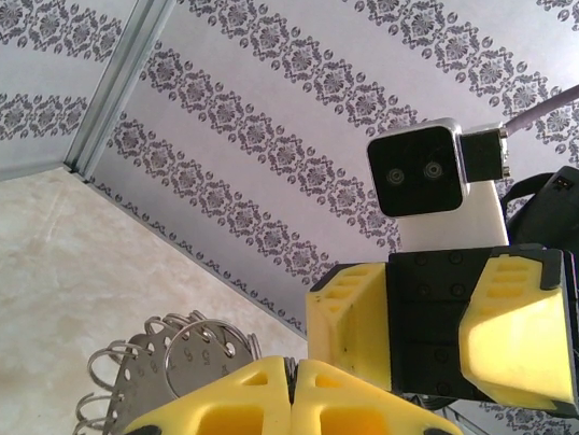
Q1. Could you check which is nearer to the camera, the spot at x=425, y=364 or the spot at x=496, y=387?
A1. spot at x=496, y=387

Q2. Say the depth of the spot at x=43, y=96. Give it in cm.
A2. 59.0

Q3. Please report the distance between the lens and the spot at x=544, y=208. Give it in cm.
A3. 24.8

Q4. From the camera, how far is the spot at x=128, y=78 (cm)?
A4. 69.4

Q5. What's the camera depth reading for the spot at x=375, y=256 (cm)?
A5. 70.5

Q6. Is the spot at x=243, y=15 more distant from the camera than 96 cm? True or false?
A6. False

